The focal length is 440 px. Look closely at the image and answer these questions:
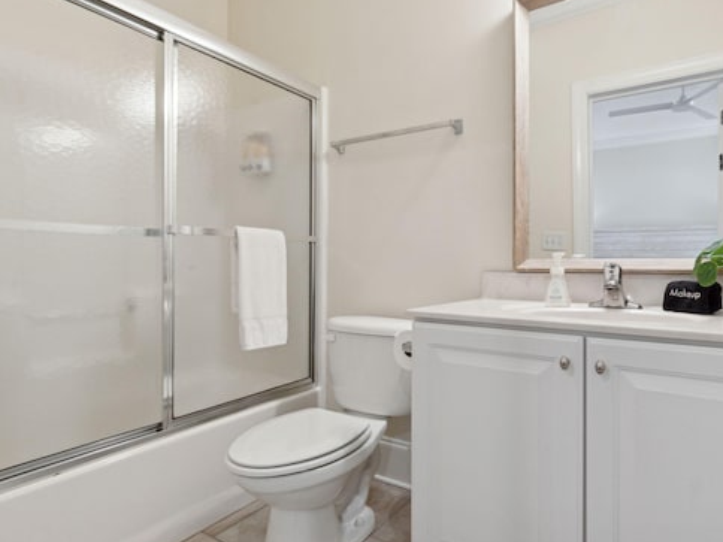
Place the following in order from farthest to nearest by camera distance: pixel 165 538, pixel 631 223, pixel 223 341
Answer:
pixel 223 341, pixel 165 538, pixel 631 223

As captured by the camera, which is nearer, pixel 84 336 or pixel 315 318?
pixel 84 336

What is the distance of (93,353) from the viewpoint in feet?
5.49

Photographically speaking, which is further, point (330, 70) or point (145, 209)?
point (330, 70)

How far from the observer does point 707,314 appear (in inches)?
41.3

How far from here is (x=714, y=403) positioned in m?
0.77

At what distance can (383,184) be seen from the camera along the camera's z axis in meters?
1.89

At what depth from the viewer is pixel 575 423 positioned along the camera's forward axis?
93cm

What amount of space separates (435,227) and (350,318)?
0.49 metres

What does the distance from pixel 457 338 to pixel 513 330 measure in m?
0.15

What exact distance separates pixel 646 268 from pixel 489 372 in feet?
2.04

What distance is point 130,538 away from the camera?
4.74 feet

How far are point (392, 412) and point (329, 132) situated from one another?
4.18 feet

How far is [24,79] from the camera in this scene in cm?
149

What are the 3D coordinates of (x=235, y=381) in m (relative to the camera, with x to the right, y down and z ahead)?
(-0.50, 0.44, 1.86)

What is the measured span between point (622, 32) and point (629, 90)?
19 cm

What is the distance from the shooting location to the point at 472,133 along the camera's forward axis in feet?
5.29

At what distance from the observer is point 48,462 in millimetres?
1361

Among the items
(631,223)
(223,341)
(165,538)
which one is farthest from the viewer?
(223,341)

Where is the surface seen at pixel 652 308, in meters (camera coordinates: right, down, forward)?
(0.83, 0.11, 1.20)

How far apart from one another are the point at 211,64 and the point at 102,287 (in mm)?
908

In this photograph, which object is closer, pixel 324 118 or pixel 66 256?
pixel 66 256

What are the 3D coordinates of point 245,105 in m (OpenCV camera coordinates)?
(-0.47, -0.69, 1.89)
